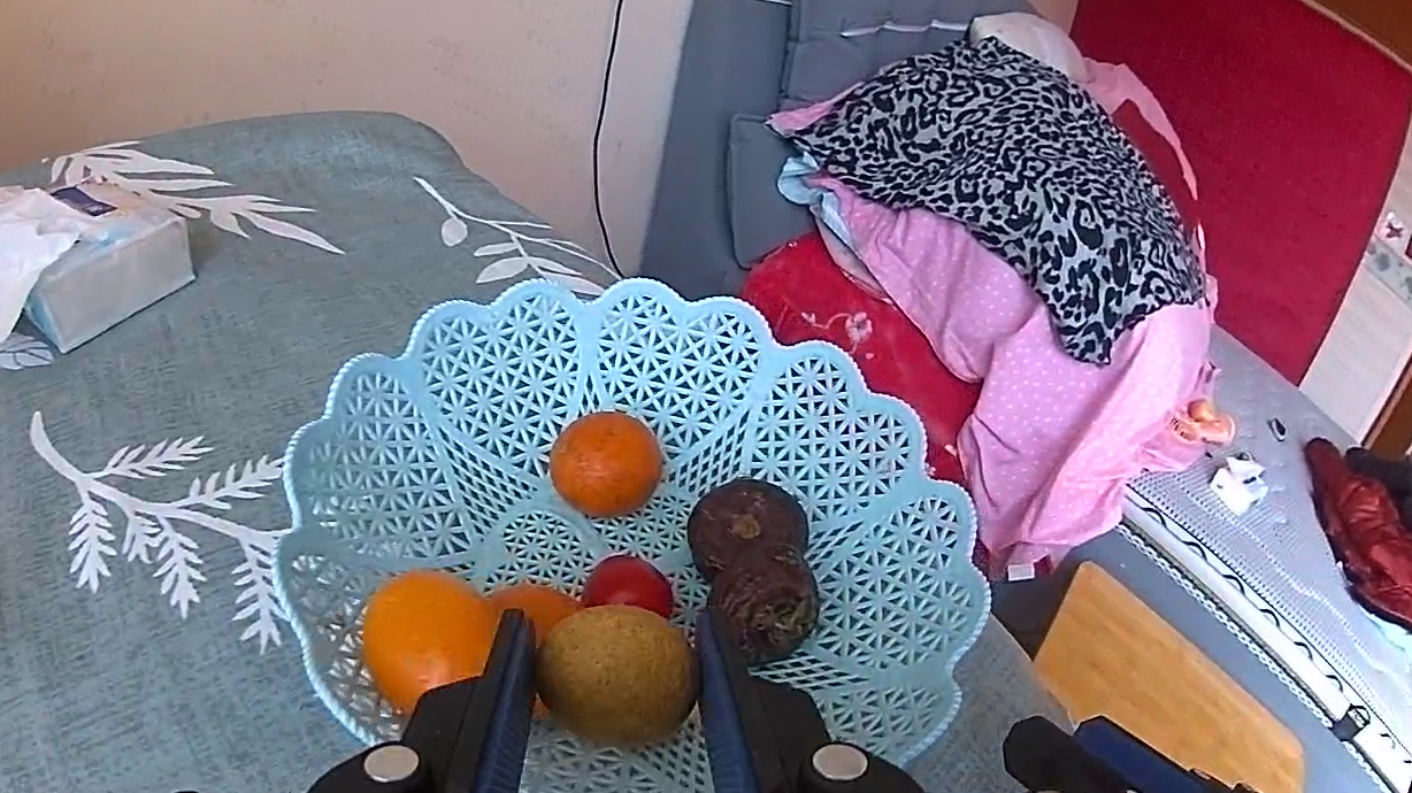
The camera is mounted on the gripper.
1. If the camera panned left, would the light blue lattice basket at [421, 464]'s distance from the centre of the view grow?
No.
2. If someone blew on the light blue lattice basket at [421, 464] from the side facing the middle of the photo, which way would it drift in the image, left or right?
Left.
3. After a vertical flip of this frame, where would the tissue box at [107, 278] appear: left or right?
Left.
